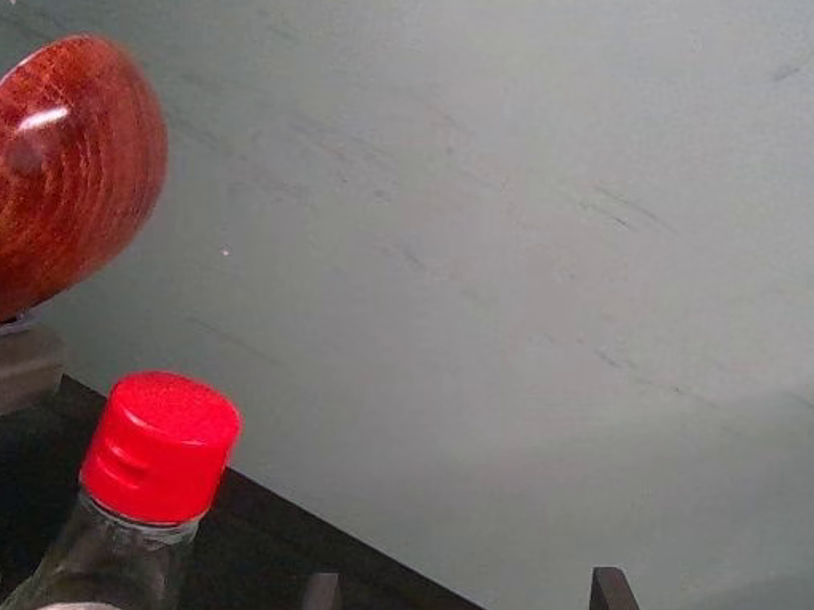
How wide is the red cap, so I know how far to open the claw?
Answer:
0.026m
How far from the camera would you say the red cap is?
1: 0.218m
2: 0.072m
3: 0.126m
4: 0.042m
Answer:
3: 0.126m
